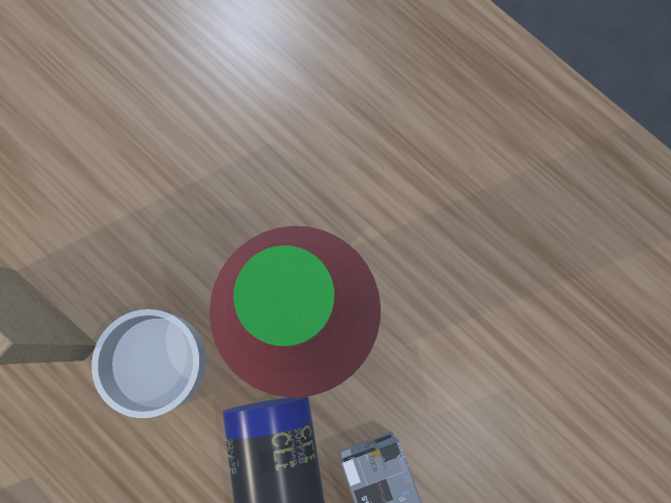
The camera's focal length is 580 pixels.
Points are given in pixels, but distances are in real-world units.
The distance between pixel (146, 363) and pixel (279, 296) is 0.235 m.
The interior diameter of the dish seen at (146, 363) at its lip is 0.057 m.
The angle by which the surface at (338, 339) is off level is 63°.
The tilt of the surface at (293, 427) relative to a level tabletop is 37°.
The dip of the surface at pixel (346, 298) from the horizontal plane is 63°.
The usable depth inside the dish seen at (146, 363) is 0.023 m.
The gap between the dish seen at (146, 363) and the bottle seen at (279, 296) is 0.032 m.
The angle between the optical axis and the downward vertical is 10°.
